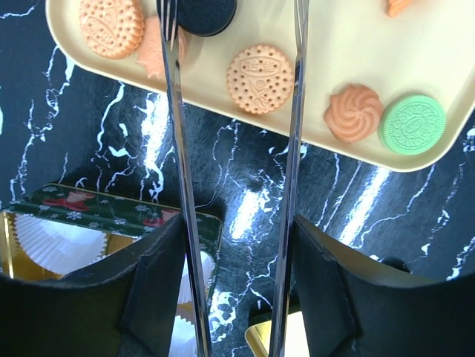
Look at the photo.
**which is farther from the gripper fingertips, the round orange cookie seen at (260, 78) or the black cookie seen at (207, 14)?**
black cookie

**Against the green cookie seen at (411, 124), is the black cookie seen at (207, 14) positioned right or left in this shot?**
left

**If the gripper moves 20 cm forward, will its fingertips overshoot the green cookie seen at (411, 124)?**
Yes.

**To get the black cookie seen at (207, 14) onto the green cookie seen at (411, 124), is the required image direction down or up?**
down

